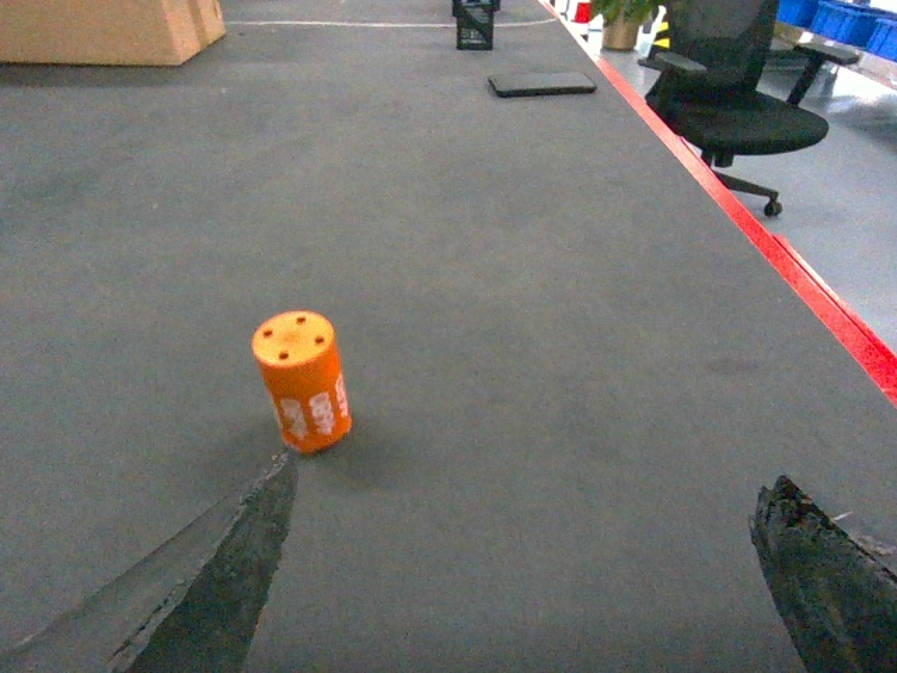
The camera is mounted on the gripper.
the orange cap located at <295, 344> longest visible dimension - 0.084m.
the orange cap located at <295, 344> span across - 0.040m.
